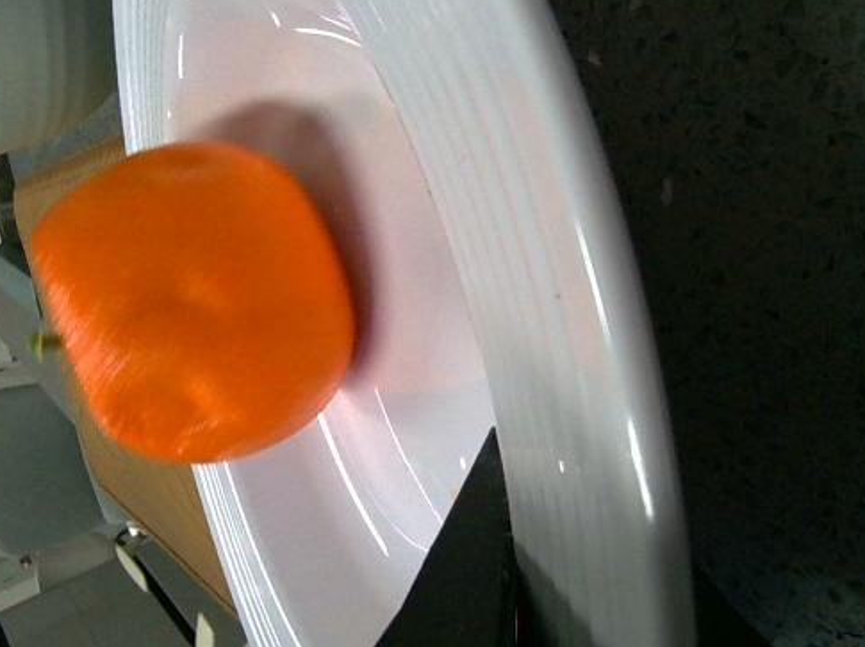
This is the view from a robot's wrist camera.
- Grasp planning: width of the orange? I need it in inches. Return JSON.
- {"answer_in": 2.1}
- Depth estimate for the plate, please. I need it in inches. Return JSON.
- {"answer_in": 2.5}
